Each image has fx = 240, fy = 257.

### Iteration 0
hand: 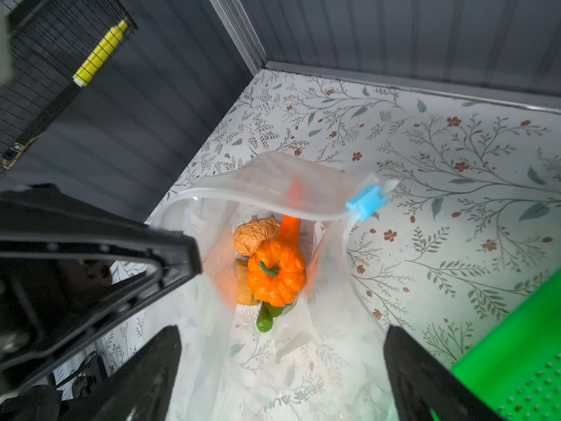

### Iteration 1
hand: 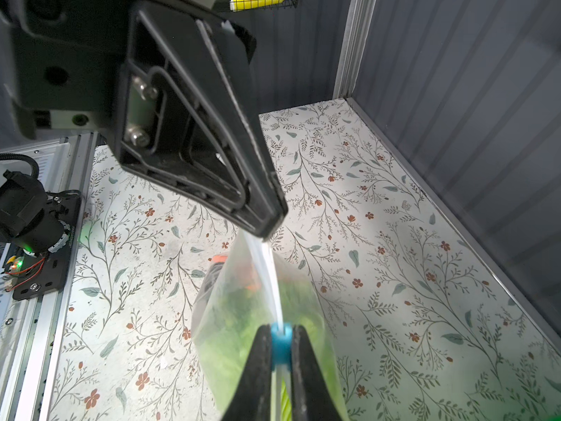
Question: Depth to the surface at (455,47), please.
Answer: 42.5 centimetres

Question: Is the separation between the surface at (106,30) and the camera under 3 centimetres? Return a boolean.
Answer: false

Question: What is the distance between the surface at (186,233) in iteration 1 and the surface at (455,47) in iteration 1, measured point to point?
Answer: 60.4 centimetres

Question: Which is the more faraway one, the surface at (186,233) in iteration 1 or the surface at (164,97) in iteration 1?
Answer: the surface at (186,233) in iteration 1

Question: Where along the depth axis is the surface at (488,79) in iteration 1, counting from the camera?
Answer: 38.9 centimetres

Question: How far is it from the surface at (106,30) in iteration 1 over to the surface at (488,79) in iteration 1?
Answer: 53.6 centimetres

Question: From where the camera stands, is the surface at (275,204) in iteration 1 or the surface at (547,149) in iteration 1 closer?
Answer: the surface at (275,204) in iteration 1

